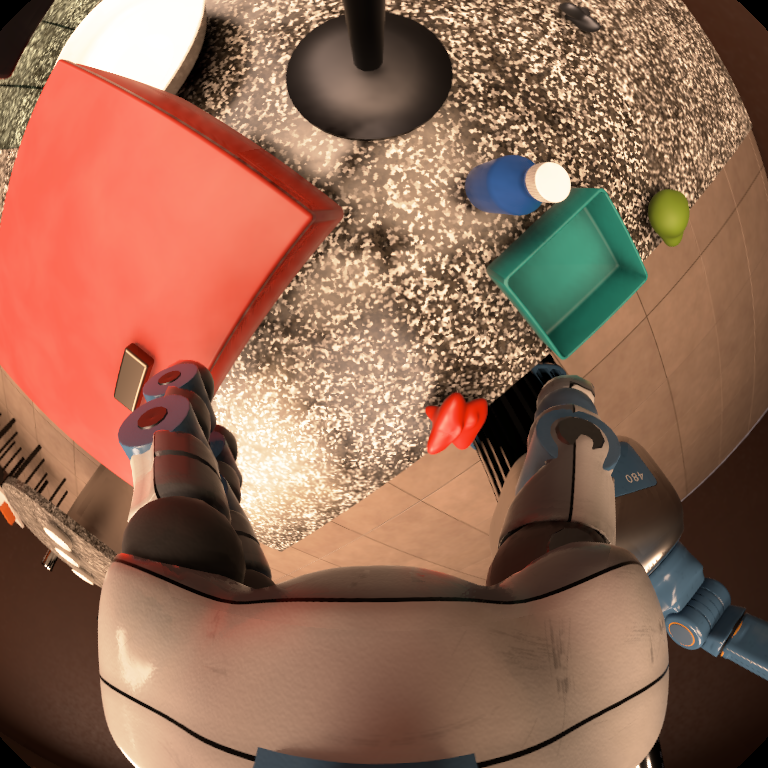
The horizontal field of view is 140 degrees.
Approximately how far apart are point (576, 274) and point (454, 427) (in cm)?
25.1

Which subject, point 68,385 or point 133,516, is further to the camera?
point 68,385

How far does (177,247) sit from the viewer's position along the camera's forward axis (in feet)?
0.332

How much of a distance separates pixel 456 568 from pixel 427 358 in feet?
9.536

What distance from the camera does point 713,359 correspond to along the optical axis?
56.15 inches

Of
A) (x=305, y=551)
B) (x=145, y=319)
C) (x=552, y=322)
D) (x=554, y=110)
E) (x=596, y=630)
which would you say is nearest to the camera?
(x=596, y=630)

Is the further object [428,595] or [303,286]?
[303,286]

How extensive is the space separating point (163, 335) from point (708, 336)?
2.671m

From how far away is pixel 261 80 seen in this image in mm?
204

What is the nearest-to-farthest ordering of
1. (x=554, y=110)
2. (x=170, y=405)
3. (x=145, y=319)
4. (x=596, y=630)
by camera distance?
1. (x=596, y=630)
2. (x=170, y=405)
3. (x=145, y=319)
4. (x=554, y=110)

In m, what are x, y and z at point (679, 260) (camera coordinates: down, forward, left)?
(-0.687, 1.098, -1.644)

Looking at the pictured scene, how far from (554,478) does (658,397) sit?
7.870 ft

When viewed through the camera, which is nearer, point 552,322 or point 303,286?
point 303,286

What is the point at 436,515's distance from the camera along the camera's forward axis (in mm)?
2070

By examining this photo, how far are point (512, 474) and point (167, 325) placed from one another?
587 mm

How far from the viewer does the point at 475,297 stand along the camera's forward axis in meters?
0.347

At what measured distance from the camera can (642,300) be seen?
4.073ft

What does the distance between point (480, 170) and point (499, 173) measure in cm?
4.1

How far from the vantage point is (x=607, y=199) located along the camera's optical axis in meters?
0.226

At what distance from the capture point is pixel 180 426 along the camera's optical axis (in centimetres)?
6.5

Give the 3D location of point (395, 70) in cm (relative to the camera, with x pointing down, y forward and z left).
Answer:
(-29.9, 19.3, -1.1)

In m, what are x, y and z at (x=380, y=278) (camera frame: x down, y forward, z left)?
(-0.117, 0.335, 0.004)

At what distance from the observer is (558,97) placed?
210 millimetres
